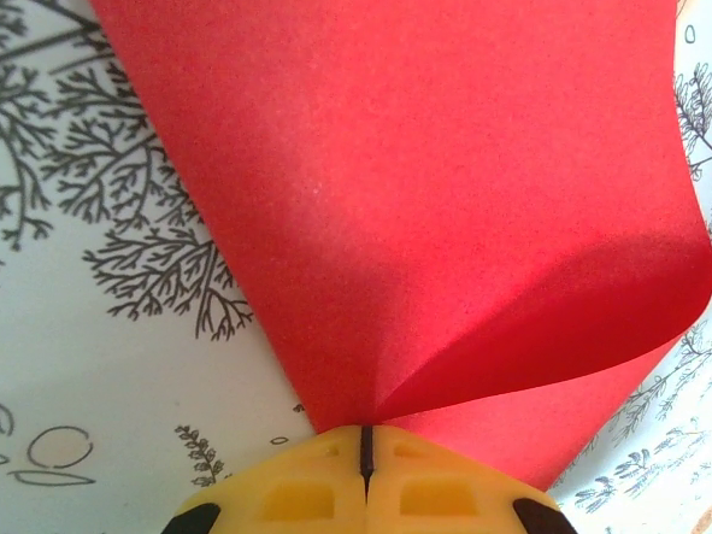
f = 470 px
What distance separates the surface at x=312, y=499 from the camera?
About 7.1 centimeters

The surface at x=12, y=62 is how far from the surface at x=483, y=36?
About 6.0 centimeters

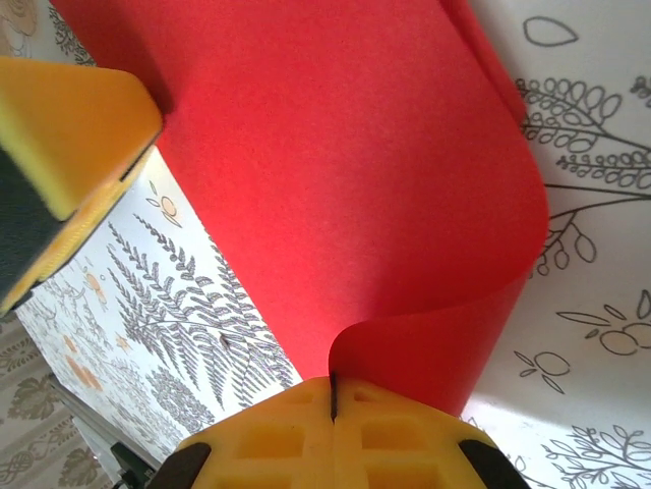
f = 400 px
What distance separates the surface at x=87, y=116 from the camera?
About 8.7 centimeters

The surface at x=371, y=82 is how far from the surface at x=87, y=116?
About 6.3 centimeters

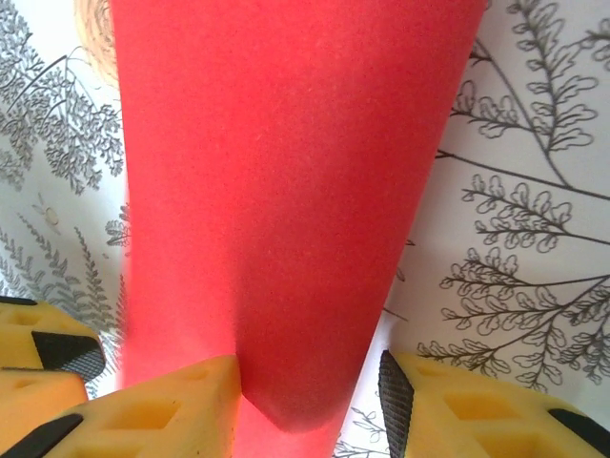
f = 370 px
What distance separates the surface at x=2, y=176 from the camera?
About 16.3 centimeters

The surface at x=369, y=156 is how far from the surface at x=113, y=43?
About 8.4 centimeters

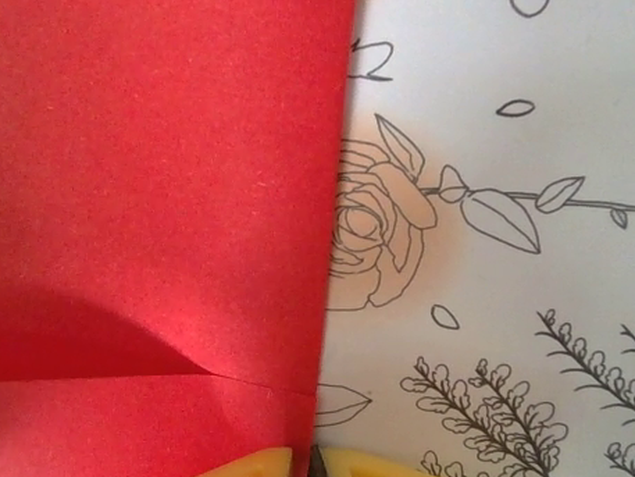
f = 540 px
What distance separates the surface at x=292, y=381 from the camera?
About 8.6 centimeters

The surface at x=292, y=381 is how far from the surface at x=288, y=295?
About 1.5 centimeters

